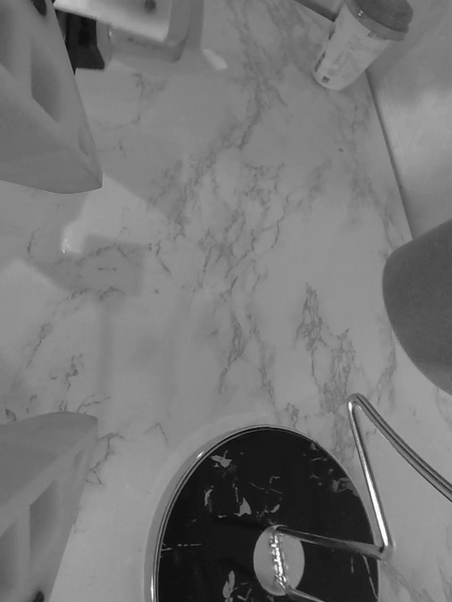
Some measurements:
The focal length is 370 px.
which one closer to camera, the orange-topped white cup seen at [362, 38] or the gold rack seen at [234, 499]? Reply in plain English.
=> I'd say the gold rack.
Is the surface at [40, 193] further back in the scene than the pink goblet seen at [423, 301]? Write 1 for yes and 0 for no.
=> 1
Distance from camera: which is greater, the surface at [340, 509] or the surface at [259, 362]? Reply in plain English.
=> The surface at [259, 362] is deeper.
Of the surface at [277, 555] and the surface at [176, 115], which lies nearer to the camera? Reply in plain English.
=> The surface at [277, 555], I think.
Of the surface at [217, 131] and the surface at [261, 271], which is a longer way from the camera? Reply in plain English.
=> Probably the surface at [217, 131].
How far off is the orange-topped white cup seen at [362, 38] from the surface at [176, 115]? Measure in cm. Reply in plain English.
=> ~27.3 cm
